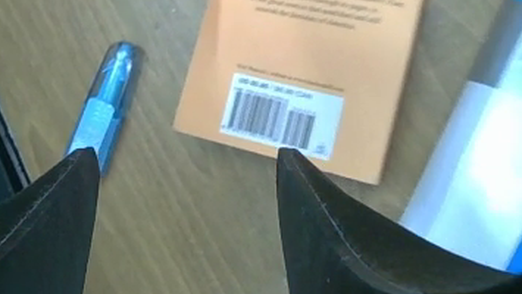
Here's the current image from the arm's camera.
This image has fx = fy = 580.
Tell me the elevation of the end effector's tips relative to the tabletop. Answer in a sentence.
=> The tips are 0.172 m up.
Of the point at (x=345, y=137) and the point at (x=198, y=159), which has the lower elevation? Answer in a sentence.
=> It's the point at (x=198, y=159).
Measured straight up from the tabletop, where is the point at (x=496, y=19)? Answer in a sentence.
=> It's 0.000 m up.
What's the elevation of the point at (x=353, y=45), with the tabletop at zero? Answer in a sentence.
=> Its height is 0.022 m.
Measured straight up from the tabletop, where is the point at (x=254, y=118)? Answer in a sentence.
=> It's 0.026 m up.
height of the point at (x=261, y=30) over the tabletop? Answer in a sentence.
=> It's 0.024 m up.
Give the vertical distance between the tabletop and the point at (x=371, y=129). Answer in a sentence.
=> Its height is 0.021 m.
